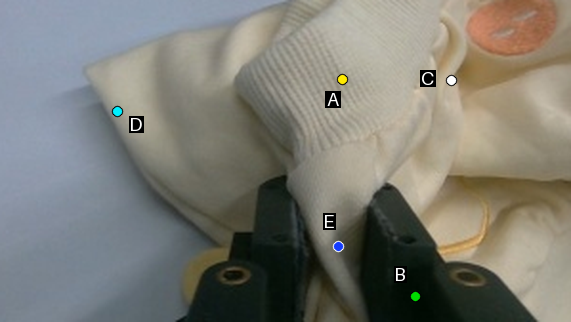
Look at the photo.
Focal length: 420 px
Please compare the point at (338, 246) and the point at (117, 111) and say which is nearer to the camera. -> the point at (338, 246)
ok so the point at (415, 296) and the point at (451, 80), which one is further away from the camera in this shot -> the point at (451, 80)
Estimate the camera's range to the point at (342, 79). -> roughly 0.093 m
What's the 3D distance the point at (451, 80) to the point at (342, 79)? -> roughly 0.046 m
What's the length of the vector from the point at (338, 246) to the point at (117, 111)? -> roughly 0.070 m
